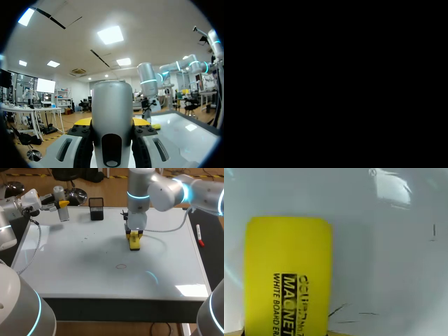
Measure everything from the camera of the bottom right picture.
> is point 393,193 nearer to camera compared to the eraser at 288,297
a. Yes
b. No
b
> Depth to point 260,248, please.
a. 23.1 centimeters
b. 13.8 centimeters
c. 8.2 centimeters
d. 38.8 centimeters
c
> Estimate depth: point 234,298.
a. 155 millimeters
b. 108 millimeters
b
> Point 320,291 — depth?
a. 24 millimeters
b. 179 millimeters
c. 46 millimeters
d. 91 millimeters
d
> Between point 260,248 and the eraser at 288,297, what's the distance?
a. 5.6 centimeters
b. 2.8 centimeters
b
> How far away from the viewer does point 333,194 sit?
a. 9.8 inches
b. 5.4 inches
b
